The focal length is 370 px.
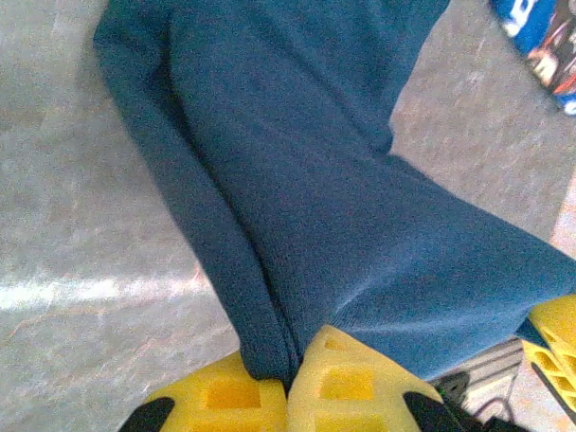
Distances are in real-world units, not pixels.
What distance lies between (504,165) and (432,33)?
0.217 metres

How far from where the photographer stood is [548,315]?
6.63 inches

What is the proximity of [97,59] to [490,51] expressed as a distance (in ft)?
1.188

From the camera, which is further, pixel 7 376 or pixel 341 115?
pixel 341 115

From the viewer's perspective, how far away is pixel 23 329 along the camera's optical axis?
7.43 inches

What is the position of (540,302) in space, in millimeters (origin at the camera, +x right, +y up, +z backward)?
(116, -40, -170)

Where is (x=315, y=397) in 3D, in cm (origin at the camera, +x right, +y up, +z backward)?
(0.5, -3.1, -6.3)

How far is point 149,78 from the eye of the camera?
0.186m

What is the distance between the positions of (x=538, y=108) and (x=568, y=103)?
0.144 feet

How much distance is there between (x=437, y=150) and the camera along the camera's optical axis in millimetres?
359

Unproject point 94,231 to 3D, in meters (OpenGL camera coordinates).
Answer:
(-0.103, -0.008, -0.196)

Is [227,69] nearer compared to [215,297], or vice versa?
[227,69]

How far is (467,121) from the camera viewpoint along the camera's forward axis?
1.240 feet

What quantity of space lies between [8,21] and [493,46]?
0.399 metres

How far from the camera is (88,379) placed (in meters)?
0.216

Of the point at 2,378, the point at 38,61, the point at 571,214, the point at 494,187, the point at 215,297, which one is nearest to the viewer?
the point at 38,61

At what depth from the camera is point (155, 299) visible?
228 mm

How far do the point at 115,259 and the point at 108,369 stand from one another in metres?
0.071

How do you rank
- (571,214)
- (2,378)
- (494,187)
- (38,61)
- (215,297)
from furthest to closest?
(571,214), (494,187), (215,297), (2,378), (38,61)

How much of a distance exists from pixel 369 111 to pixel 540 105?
317mm

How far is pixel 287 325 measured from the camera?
0.083 meters

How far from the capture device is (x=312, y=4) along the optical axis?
233 millimetres
